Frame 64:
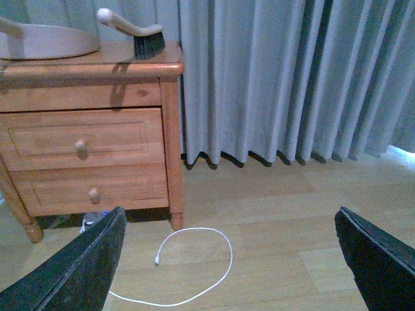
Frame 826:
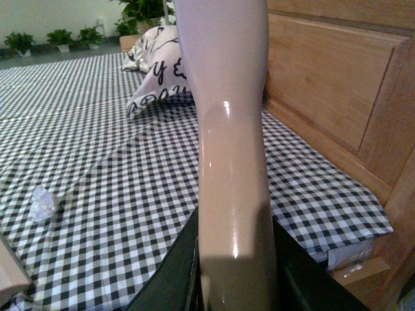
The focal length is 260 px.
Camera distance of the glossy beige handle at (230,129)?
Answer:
9 cm
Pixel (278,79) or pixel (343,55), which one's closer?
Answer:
pixel (343,55)
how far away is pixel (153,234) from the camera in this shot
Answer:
41 cm
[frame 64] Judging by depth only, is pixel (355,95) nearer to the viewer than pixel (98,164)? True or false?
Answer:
false
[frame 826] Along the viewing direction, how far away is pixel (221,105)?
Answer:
9 cm
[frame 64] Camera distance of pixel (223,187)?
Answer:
105 cm
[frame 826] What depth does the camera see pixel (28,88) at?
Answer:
107 cm
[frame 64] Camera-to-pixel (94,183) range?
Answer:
67 cm
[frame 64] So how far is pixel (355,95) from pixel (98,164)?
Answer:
91 cm
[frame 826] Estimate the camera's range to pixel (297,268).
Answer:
7 cm
